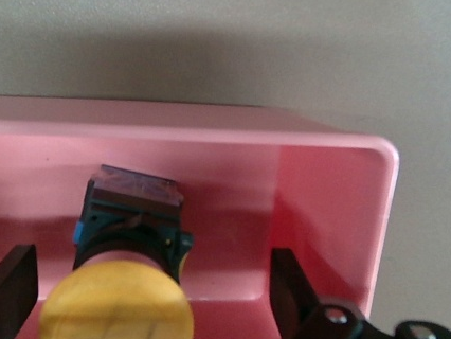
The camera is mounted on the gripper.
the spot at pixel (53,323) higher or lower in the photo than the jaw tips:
Lower
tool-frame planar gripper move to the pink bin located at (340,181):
Right by 6 centimeters and up by 4 centimeters
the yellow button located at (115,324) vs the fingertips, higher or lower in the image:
Lower
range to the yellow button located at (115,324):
10 centimeters
